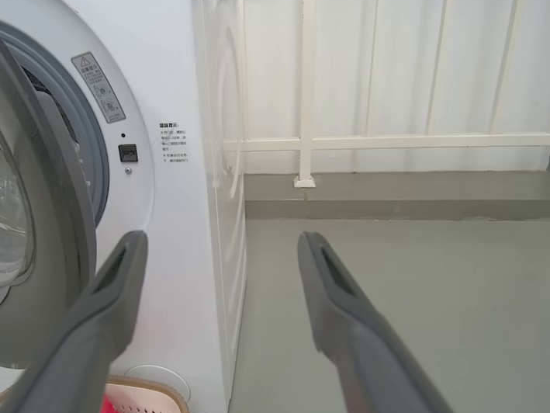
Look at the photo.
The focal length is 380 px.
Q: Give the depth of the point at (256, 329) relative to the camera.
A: 0.83 metres.
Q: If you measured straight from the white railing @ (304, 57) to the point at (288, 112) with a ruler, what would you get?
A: 0.22 metres.
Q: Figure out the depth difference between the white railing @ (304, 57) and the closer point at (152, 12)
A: 0.77 metres.
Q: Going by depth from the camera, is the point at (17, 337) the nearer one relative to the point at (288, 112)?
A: Yes.
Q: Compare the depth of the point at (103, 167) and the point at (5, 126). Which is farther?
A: The point at (103, 167).
